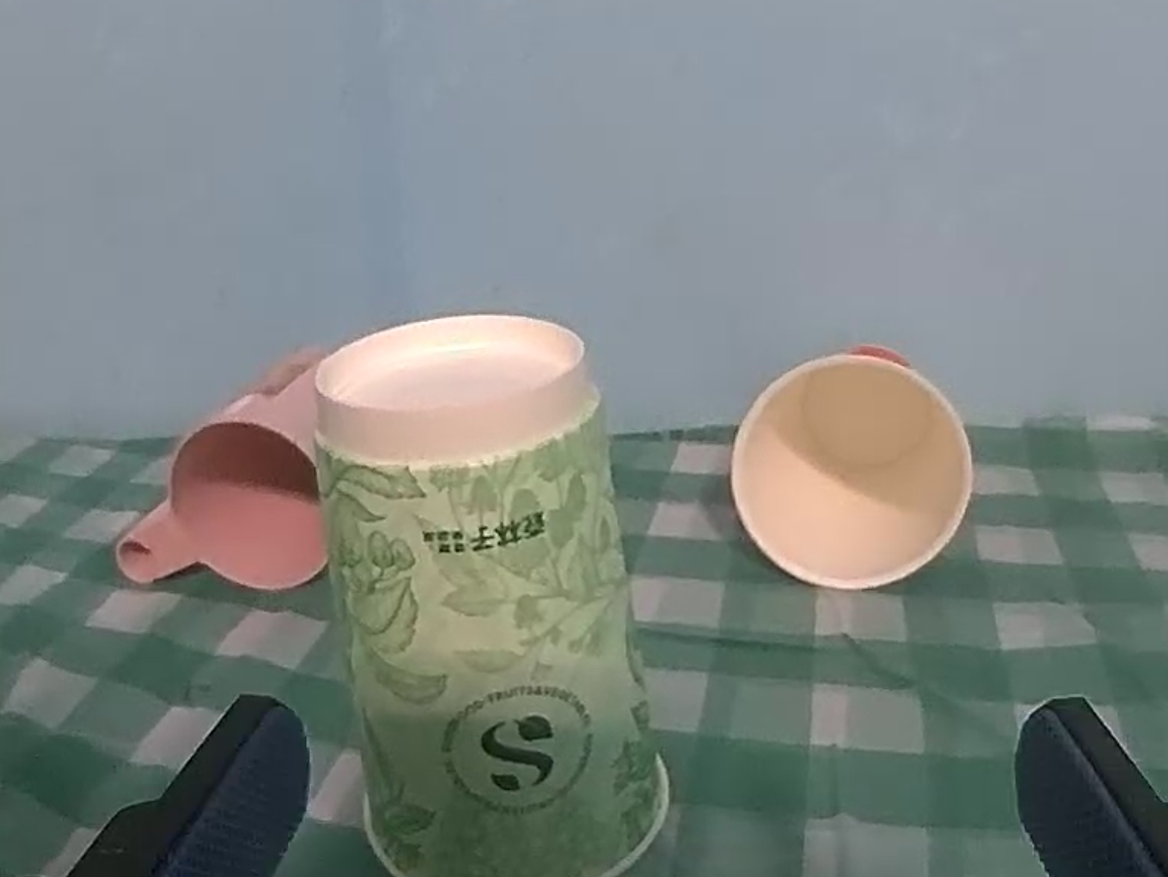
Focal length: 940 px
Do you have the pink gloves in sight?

No

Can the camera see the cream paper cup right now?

Yes

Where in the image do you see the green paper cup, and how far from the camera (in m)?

column 499, row 627, 0.189 metres

